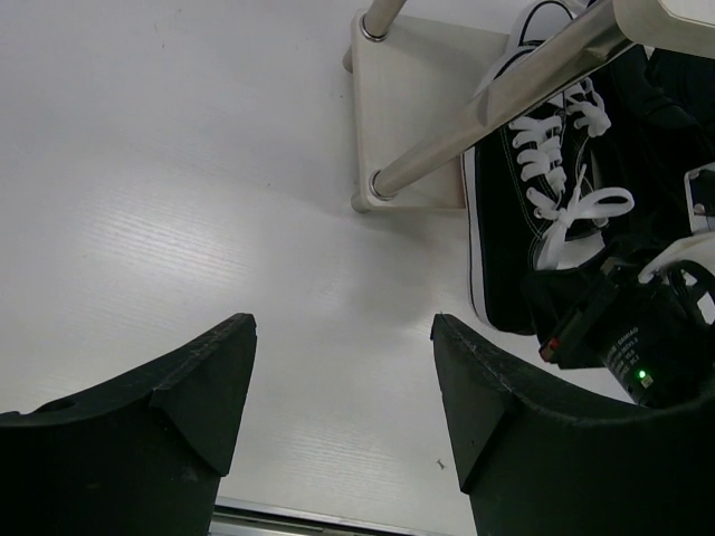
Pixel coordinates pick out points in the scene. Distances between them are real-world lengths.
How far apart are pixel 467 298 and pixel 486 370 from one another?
42.7cm

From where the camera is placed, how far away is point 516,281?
39.2 centimetres

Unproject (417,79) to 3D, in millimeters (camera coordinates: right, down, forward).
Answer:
(56, -194, 435)

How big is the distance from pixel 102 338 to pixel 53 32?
0.905ft

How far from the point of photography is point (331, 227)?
46.0 centimetres

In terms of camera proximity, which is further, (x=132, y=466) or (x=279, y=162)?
(x=279, y=162)

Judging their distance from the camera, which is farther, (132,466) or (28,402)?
(28,402)

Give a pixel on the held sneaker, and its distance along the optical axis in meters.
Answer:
(520, 201), 0.388 meters

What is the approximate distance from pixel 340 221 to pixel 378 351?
0.471 feet

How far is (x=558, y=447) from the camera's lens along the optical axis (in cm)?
5.7

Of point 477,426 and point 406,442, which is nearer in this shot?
point 477,426

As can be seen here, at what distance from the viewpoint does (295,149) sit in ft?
1.485

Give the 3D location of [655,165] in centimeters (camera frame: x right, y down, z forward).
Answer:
(29.5, -10.9, 43.3)

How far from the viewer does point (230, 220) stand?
42.6 cm

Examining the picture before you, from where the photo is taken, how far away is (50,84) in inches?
15.05

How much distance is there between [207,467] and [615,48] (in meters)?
0.207

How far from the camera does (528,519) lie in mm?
73

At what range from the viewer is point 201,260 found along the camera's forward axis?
16.34 inches
